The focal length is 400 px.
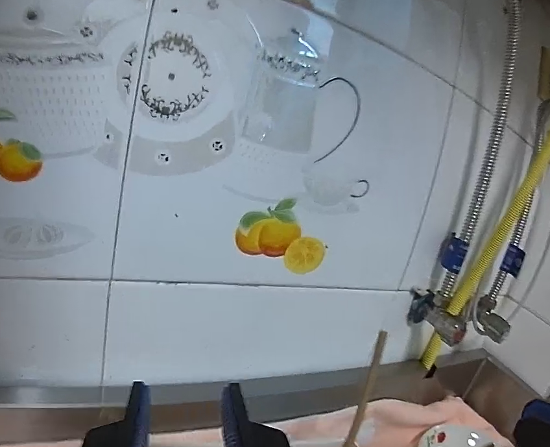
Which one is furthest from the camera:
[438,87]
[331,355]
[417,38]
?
[331,355]

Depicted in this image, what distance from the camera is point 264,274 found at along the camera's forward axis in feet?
1.201

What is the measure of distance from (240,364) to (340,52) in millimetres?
316

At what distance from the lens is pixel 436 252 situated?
48.3cm

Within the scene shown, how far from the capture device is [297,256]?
1.239 feet

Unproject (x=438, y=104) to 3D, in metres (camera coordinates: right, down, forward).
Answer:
(0.185, -0.136, 0.408)

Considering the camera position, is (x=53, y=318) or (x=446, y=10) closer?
(x=53, y=318)

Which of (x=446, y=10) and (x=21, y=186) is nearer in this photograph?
(x=21, y=186)

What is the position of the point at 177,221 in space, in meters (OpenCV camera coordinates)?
(-0.076, -0.002, 0.309)

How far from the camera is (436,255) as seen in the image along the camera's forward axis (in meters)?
0.485

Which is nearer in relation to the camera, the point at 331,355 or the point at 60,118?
the point at 60,118

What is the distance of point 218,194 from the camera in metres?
0.318

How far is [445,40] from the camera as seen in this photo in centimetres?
38.8

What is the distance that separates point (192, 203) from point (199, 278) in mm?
68

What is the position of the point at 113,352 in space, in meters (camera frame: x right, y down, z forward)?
(-0.140, 0.112, 0.317)

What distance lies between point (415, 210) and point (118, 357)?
0.349m

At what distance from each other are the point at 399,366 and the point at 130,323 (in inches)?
14.89

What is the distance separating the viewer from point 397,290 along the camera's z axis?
0.471 meters

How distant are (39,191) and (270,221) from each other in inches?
7.56

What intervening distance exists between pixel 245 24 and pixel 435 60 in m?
0.224

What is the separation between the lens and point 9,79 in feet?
0.705

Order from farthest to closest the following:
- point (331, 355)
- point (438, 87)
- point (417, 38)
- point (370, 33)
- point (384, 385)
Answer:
1. point (384, 385)
2. point (331, 355)
3. point (438, 87)
4. point (417, 38)
5. point (370, 33)

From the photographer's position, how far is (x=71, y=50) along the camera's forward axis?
23.1 centimetres
